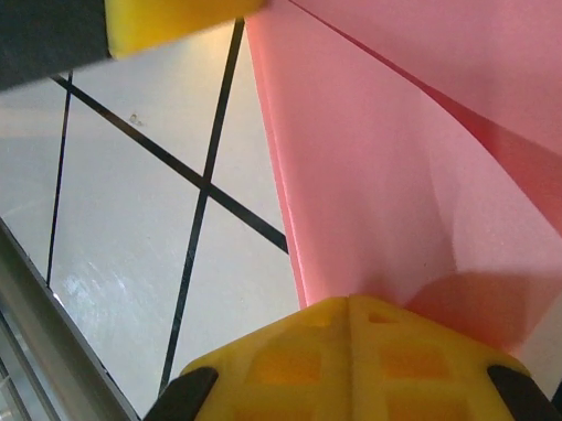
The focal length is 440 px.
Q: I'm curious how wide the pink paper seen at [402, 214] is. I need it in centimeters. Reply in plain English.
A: In reality, the pink paper seen at [402, 214] is 7.3cm wide.
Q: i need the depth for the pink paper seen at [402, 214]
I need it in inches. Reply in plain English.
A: The pink paper seen at [402, 214] sits 3.3in from the camera.
